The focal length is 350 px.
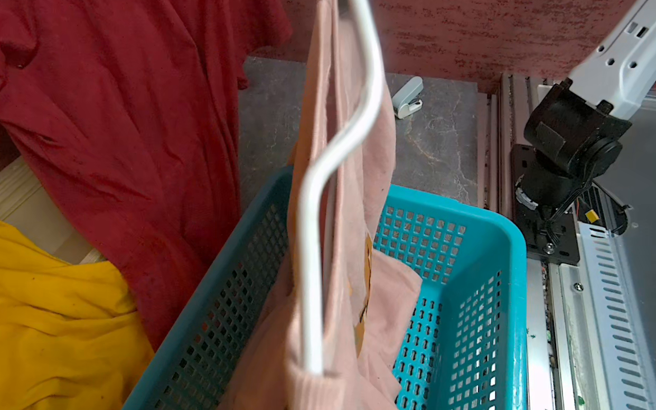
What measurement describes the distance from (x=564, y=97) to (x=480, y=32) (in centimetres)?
34.8

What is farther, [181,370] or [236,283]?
[236,283]

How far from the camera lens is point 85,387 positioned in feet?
1.086

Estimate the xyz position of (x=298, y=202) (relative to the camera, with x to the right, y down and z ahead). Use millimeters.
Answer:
(-7, 0, 78)

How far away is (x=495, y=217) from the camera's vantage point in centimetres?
35.4

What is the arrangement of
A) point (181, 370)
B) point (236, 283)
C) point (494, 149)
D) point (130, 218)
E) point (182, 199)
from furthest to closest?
1. point (494, 149)
2. point (182, 199)
3. point (130, 218)
4. point (236, 283)
5. point (181, 370)

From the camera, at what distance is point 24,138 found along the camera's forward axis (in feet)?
1.206

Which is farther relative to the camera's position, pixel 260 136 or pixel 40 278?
pixel 260 136

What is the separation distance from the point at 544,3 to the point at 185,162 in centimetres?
63.9

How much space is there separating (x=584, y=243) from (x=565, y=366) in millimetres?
165

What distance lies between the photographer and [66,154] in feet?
1.254

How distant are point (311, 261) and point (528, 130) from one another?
0.435 meters

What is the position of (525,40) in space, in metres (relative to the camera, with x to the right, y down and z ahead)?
(0.358, -0.279, 0.675)

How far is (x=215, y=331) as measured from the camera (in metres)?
0.316

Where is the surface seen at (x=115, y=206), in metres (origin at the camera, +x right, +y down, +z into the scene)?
(-0.244, 0.002, 0.396)

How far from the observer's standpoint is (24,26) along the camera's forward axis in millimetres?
368

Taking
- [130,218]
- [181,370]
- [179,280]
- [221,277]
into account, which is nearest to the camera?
[181,370]

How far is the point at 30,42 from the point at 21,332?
0.285 m

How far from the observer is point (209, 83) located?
1.565 ft

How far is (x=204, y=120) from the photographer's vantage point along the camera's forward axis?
0.496 m

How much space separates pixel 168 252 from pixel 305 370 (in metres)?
0.355

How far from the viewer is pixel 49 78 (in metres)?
0.398

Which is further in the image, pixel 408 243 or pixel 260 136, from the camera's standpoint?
pixel 260 136
